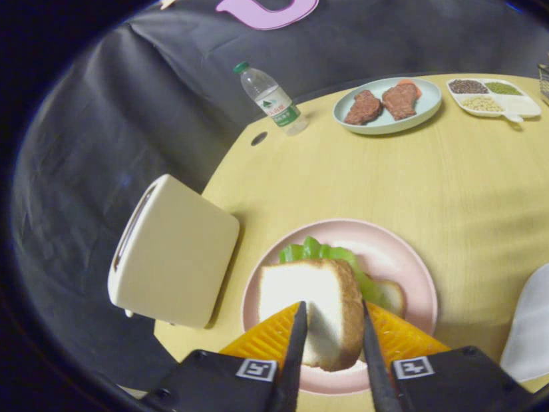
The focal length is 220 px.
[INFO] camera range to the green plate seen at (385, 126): 27.3cm.
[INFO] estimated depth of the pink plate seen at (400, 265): 16.4cm.
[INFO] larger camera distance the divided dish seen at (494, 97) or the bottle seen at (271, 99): The bottle.
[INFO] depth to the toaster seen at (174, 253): 27.3cm.
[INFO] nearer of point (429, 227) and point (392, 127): Point (429, 227).
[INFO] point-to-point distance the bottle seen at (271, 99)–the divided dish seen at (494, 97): 42.3cm.
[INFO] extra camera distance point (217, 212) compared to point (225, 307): 4.9cm.
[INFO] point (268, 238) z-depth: 30.9cm.
